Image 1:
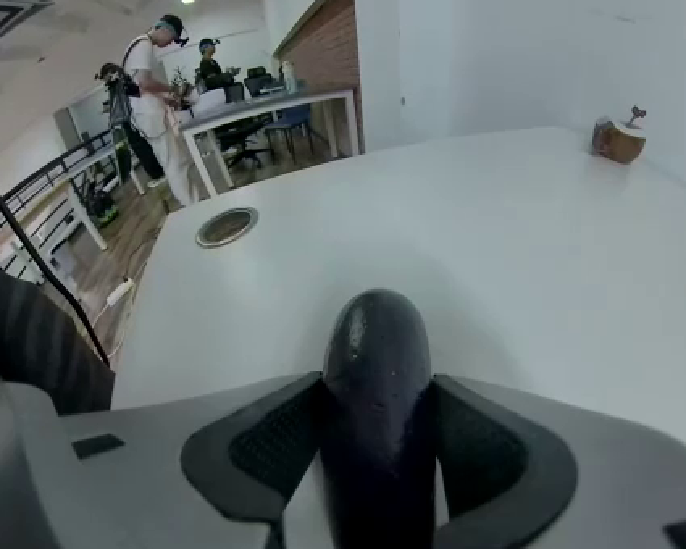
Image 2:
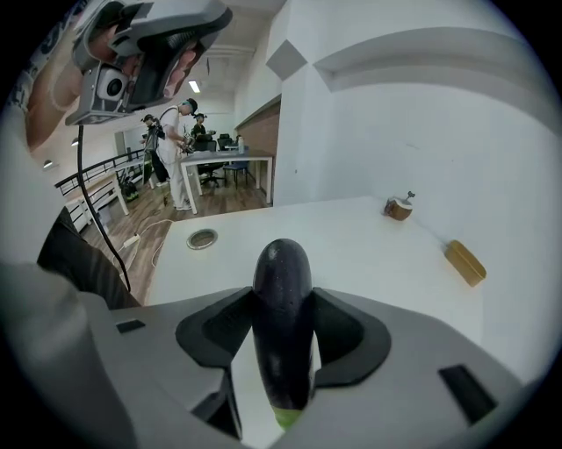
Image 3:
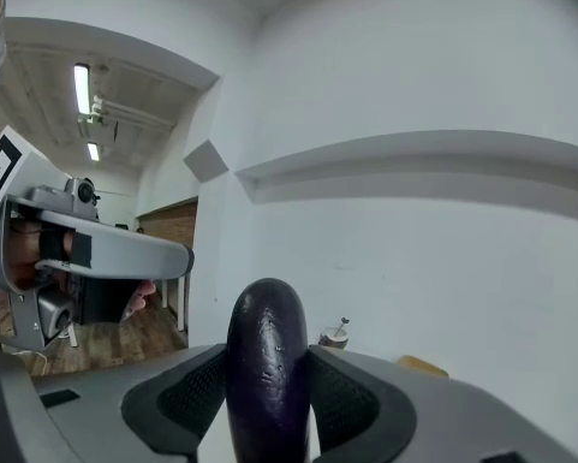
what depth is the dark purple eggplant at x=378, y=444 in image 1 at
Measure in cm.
about 8 cm
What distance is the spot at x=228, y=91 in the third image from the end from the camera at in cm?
about 247 cm
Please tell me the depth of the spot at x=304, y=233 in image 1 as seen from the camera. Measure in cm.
about 21 cm
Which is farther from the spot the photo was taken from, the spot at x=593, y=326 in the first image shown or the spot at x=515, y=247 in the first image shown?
the spot at x=515, y=247 in the first image shown
